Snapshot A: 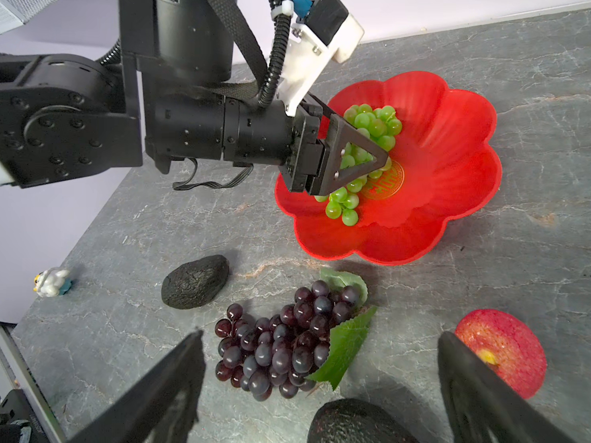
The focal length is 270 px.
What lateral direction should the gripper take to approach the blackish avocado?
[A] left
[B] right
A
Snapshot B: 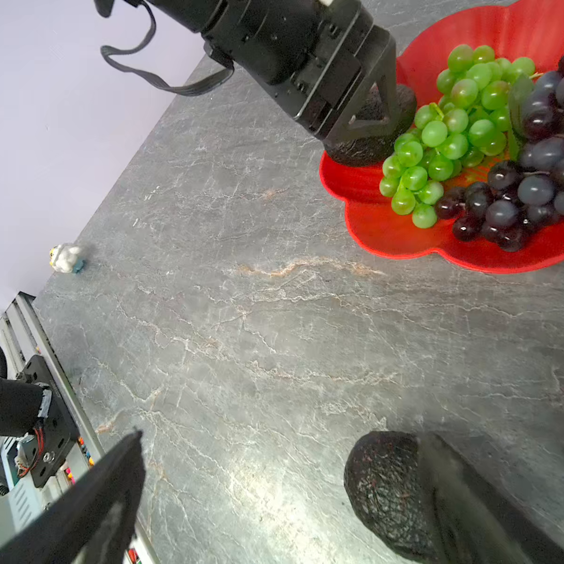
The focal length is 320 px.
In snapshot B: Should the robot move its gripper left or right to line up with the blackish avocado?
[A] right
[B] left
A
